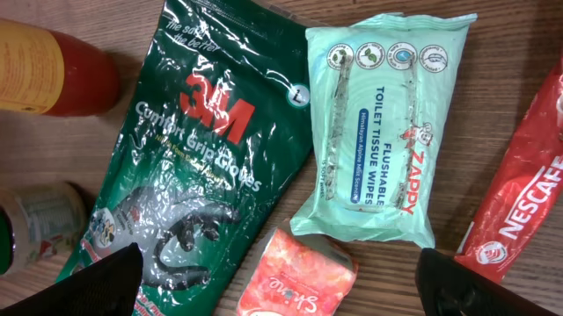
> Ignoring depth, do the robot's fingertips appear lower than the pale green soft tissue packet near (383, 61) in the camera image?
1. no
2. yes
2
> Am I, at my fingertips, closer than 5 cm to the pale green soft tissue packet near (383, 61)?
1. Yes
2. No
2
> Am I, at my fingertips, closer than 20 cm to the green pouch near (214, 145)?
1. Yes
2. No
1
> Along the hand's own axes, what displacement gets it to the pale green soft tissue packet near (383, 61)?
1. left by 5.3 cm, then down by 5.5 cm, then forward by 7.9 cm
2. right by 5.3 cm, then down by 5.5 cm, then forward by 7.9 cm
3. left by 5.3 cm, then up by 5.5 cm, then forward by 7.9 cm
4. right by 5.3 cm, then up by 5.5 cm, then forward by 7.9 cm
4
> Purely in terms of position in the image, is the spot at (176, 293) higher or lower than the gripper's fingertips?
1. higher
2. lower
2
